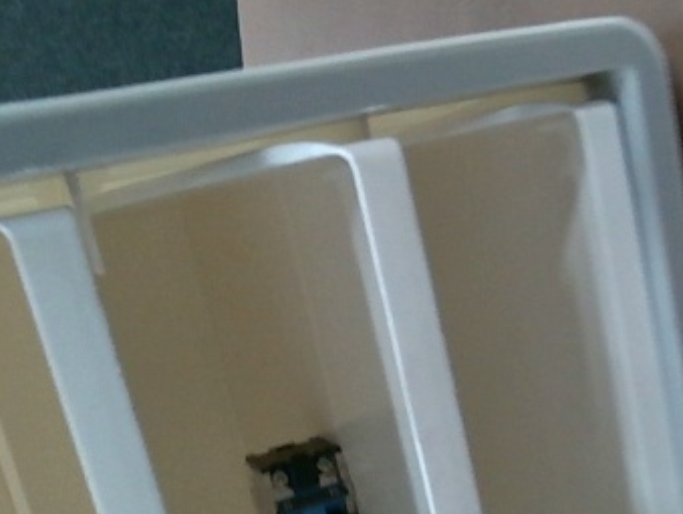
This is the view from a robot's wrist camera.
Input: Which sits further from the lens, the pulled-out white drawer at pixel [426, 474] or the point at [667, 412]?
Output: The point at [667, 412]
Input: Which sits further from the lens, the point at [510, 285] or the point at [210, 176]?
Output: The point at [510, 285]
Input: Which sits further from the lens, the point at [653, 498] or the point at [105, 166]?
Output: The point at [653, 498]
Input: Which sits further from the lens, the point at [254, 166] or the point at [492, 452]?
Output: The point at [492, 452]
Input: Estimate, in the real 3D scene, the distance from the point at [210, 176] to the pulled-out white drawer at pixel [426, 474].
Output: 8.0 cm
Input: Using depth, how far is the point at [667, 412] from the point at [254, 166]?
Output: 12.9 cm
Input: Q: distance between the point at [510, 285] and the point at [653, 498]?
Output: 9.0 cm
